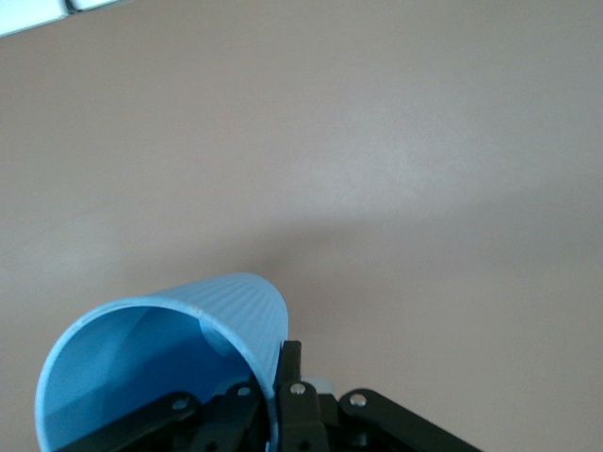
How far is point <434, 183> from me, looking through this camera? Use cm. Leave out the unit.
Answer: 38.2
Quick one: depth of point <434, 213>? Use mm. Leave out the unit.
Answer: 385
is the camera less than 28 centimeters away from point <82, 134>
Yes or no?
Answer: no
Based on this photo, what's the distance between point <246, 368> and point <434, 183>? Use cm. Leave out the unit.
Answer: 26.9
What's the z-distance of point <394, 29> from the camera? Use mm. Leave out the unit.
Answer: 375
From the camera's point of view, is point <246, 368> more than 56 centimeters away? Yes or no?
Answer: no
